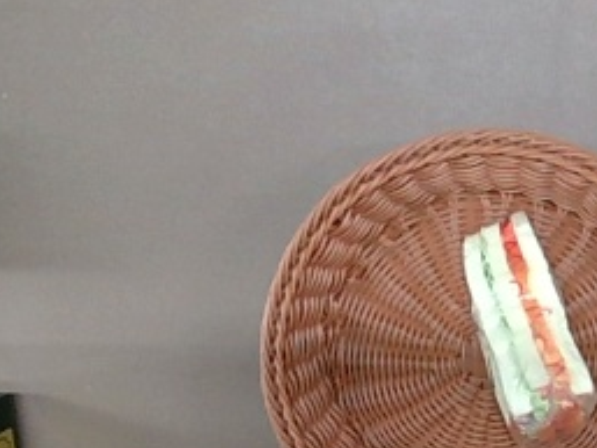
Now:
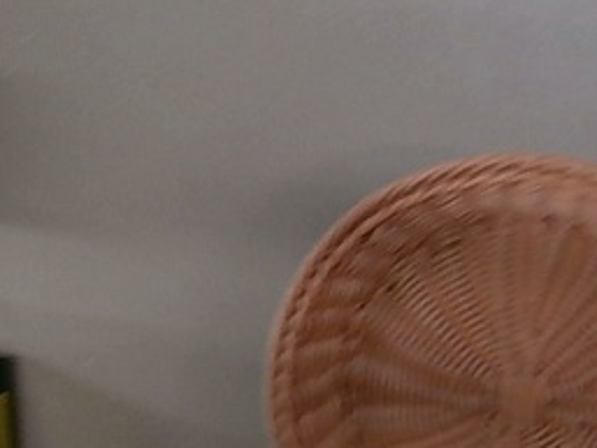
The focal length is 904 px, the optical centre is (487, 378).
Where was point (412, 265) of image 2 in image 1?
[379, 249]
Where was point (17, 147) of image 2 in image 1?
[2, 196]
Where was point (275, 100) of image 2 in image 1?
[237, 122]
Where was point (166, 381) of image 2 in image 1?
[163, 395]
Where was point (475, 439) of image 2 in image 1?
[455, 402]
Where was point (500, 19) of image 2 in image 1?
[427, 25]
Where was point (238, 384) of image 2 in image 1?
[231, 386]
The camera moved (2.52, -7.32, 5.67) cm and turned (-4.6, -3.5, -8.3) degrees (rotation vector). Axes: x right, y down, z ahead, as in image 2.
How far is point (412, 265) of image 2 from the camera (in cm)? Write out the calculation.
Same point in image 1: (379, 249)
Lens distortion: small
Corrected for the turn = (379, 249) rotated by (4.6, 3.5, 8.3) degrees = (458, 164)
Disparity in y = 164 − 265 = -101 px
Pixels from centre = 164 − 378 = -214 px
Depth = (focal length × move down − pixels from centre × move ahead) ÷ disparity = (904 × (-7.32) − (-214) × 5.67) ÷ (-101) = (-6617.28 − (-1213.38)) ÷ (-101) = -5403.9 ÷ (-101) = 53.5 cm
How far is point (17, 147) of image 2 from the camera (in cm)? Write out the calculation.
Same point in image 1: (2, 196)
Lens distortion: small
Corrected for the turn = (2, 196) rotated by (4.6, 3.5, 8.3) degrees = (97, 62)
Disparity in y = 62 − 147 = -85 px
Pixels from centre = 62 − 378 = -316 px
Depth = (focal length × move down − pixels from centre × move ahead) ÷ disparity = (904 × (-7.32) − (-316) × 5.67) ÷ (-85) = (-6617.28 − (-1791.72)) ÷ (-85) = -4825.56 ÷ (-85) = 56.8 cm
